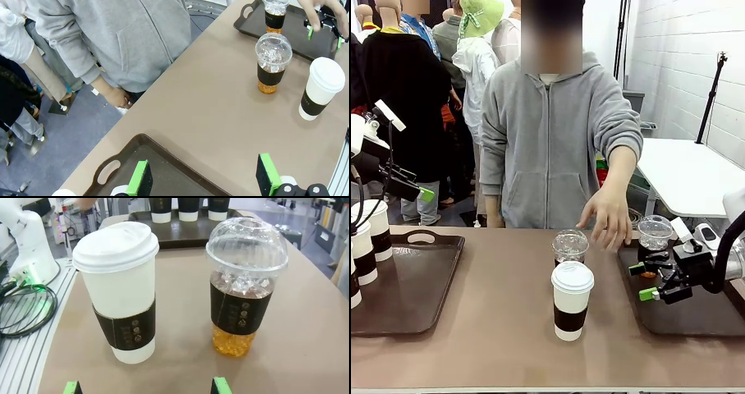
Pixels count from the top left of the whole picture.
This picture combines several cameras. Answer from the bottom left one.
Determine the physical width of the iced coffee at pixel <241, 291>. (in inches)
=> Around 2.9 inches across.
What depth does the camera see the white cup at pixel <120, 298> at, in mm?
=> 222 millimetres from the camera.
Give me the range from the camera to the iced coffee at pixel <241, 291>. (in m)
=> That's 0.227 metres.
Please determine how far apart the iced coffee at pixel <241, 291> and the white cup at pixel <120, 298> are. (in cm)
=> I get 12.2 centimetres.
